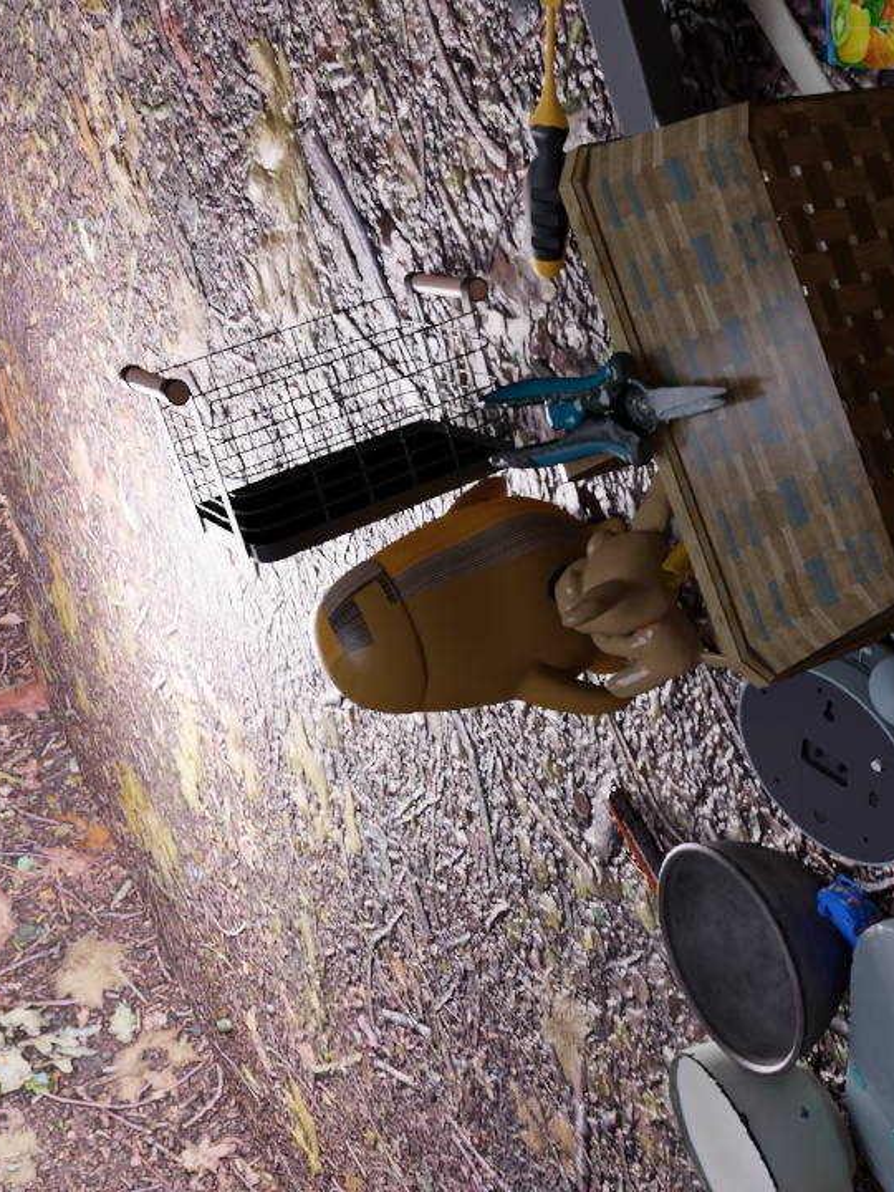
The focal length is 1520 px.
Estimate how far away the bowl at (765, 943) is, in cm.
92.1
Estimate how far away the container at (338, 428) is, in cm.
108.5
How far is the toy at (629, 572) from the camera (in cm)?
93.6
